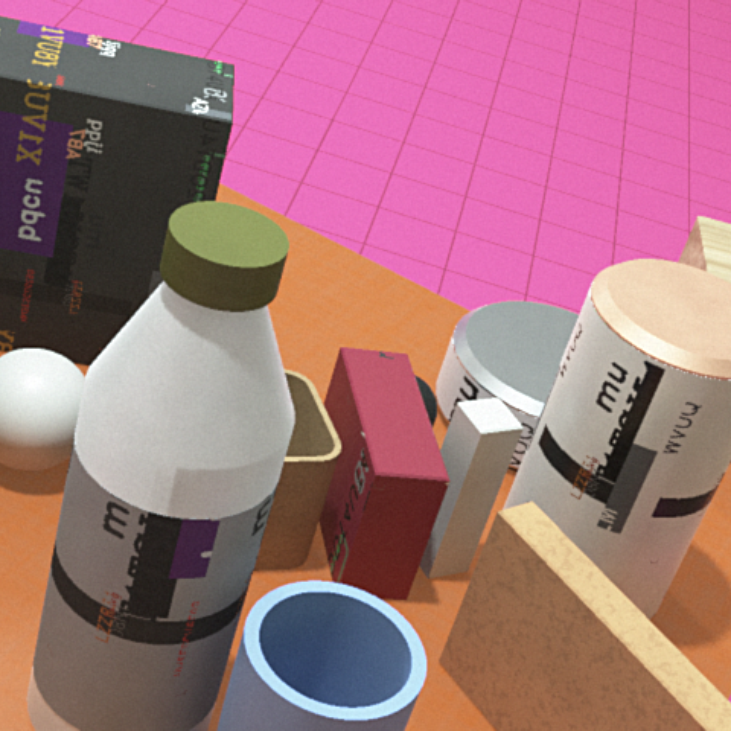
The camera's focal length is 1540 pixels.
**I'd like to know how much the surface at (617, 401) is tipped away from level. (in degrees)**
90°

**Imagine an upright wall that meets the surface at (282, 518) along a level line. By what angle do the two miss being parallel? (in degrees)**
0°

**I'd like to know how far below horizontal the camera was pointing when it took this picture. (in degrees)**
33°

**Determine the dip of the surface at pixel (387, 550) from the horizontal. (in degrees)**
90°

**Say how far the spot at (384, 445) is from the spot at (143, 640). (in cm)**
12.8 cm

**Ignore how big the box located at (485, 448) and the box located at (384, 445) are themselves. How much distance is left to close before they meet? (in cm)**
0.5 cm

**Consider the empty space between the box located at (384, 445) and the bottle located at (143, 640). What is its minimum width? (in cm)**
6.5 cm

